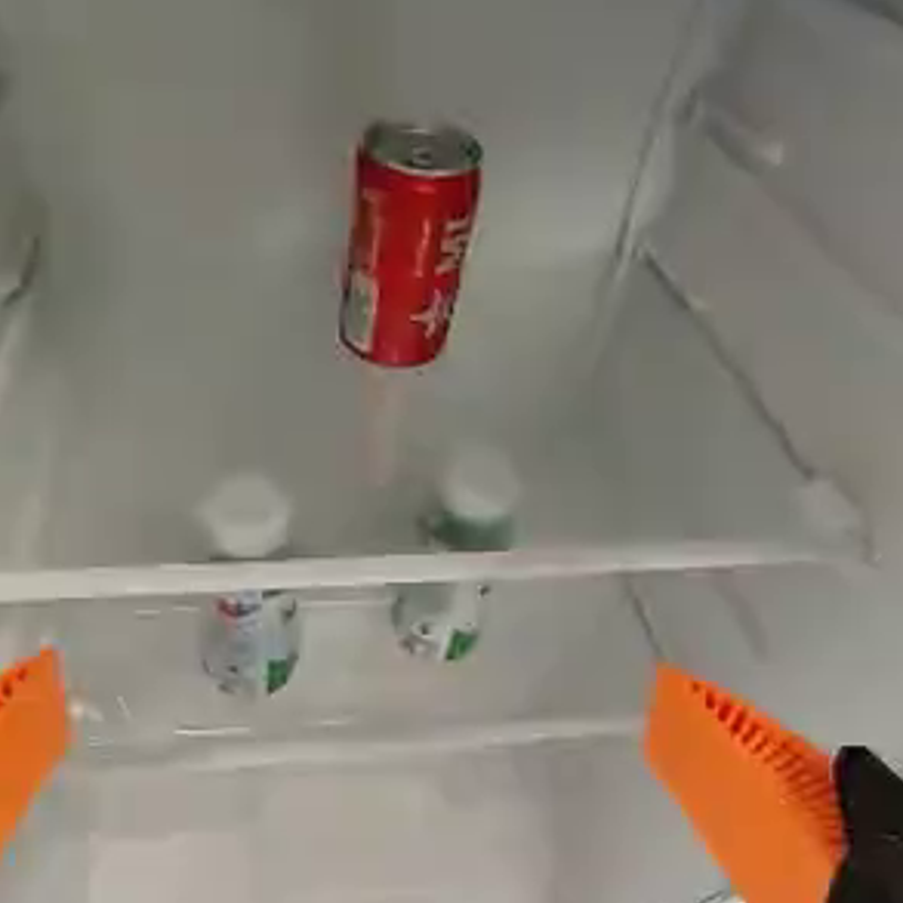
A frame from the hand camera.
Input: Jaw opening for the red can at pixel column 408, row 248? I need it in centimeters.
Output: about 5.5 centimeters
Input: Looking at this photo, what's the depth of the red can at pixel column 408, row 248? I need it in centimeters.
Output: about 33.6 centimeters
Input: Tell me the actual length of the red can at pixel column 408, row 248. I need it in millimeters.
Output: about 112 millimeters
